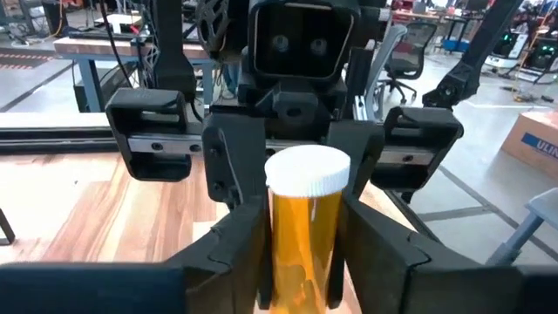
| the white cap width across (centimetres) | 2.8 |
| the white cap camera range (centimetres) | 9.2 |
